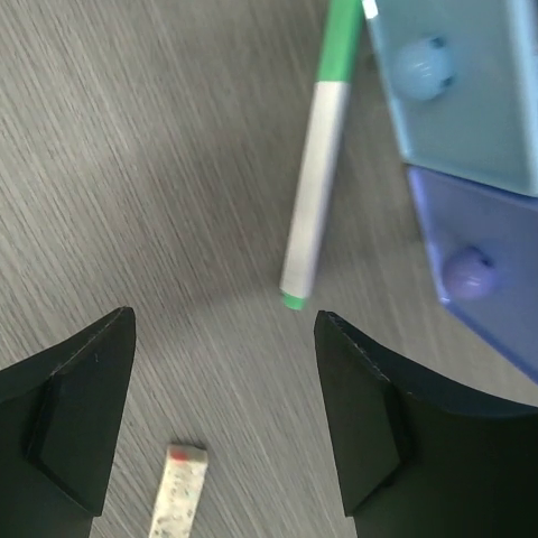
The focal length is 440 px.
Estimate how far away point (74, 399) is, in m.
0.094
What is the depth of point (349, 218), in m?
0.191
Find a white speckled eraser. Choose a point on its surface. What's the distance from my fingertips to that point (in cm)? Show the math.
Where the fingertips would meet: at (223, 321), depth ≈ 14.9 cm
White speckled eraser: at (186, 462), depth ≈ 21.1 cm
Forward = object depth - fingertip depth = 21.1 - 14.9 = 6.2 cm
Right of the fingertips ≈ -1.9 cm
Down from the fingertips ≈ 7.6 cm
Total distance = sqrt(forward^2 + right^2 + down^2) = sqrt(6.2^2 + (-1.9)^2 + 7.6^2) = 10.0 cm
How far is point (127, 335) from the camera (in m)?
0.140
